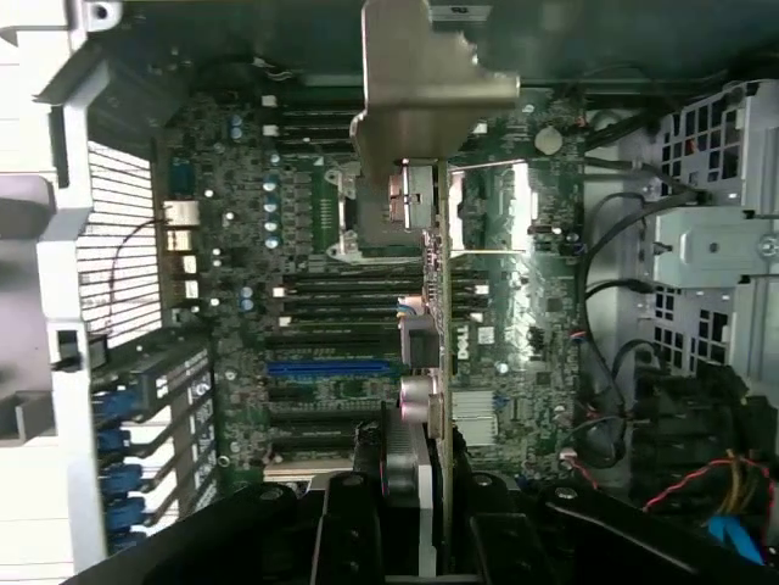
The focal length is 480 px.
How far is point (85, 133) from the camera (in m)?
0.218
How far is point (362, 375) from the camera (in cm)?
37.2
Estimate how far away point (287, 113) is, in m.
0.344
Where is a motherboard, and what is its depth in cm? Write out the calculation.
Pixel: (290, 268)
Edge pixels: (169, 292), (573, 276)
Apparent span = sqrt((573 - 169)**2 + (292 - 276)**2) = 404 px
Real span ~ 30.0 cm
Distance from the camera = focal length * real span / apparent span = 480 * 30.0 / 404 = 35.6 cm
